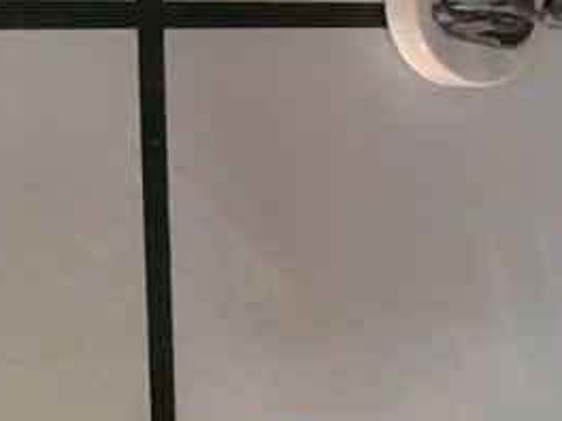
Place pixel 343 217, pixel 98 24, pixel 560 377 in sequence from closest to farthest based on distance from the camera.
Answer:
1. pixel 98 24
2. pixel 343 217
3. pixel 560 377

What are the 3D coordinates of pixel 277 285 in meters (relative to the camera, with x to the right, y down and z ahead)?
(-0.001, 0.012, 0.132)

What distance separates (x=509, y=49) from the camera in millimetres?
135

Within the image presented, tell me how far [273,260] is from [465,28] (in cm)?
4.6

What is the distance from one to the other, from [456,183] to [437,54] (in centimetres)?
2.6

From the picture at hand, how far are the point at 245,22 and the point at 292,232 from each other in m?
0.033

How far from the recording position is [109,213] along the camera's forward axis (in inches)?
4.67

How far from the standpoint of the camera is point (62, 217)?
4.56 inches

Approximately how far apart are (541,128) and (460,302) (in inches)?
1.33

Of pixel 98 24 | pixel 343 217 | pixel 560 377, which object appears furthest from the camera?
pixel 560 377

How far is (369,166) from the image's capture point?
136 mm

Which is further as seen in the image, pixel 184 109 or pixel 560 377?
pixel 560 377

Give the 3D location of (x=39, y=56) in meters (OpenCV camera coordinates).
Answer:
(-0.033, -0.021, 0.111)

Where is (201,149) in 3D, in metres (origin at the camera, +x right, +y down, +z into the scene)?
(-0.012, -0.009, 0.123)

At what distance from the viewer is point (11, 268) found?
0.114 metres

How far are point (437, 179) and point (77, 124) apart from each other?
0.201 feet

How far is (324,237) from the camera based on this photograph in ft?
0.442

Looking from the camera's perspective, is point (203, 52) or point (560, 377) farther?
point (560, 377)

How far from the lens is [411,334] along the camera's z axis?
0.145m

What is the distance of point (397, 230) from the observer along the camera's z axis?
0.461 ft

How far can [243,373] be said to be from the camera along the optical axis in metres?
0.132

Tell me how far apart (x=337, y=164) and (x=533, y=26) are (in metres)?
0.038

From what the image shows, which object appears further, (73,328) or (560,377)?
(560,377)
